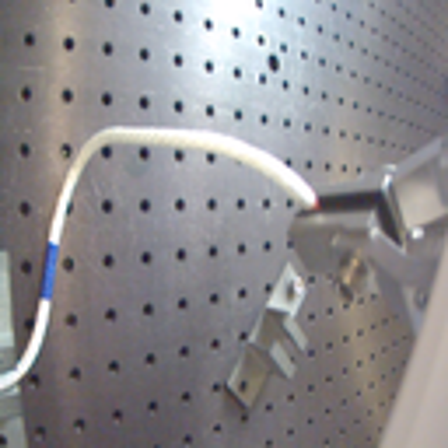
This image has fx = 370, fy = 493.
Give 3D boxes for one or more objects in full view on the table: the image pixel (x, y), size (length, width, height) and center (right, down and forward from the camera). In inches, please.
- silver metal bracket: [264, 355], [3.5, 1.4, 1.1], [1.7, 2.7, 10.8] in

